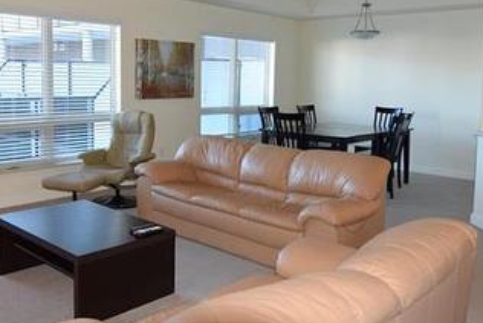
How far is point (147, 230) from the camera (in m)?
2.98
